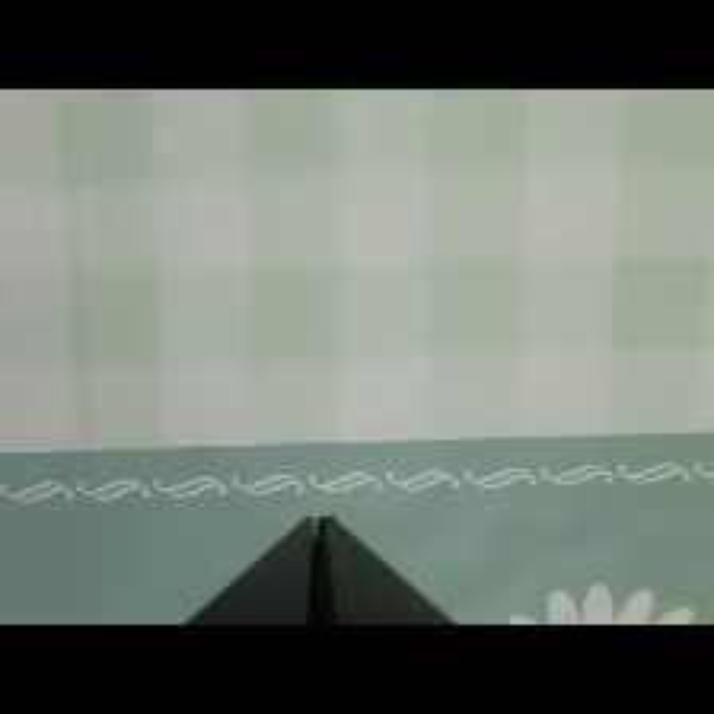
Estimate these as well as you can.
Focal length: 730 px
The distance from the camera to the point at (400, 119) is 0.323 m.
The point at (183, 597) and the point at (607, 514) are 0.208 m apart.
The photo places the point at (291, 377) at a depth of 0.341 m.
